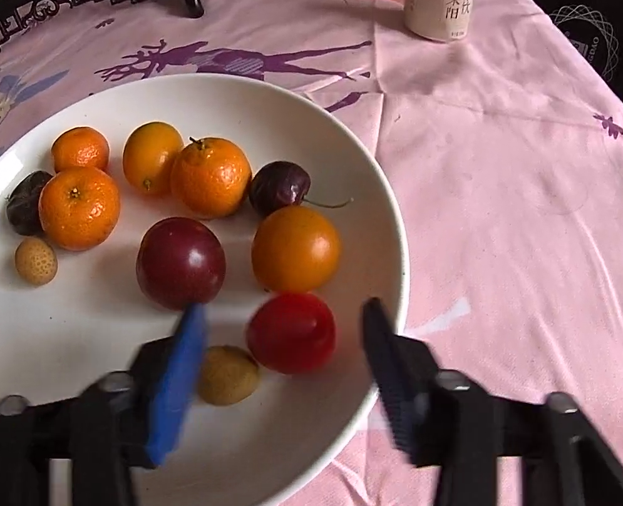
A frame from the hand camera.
nearer item, the spot at (536, 362) vs the spot at (427, 192) ... The spot at (536, 362).
the spot at (393, 334) depth from viewpoint ... 3.9 inches.
measured depth of the spot at (133, 443) ... 2.6 inches.
the spot at (484, 298) distance to camera ... 6.7 inches.
depth to the spot at (21, 372) ... 5.7 inches.
the spot at (21, 372) to the spot at (427, 192) straight line ... 9.3 inches.
the spot at (162, 25) depth from viewpoint ... 13.0 inches.
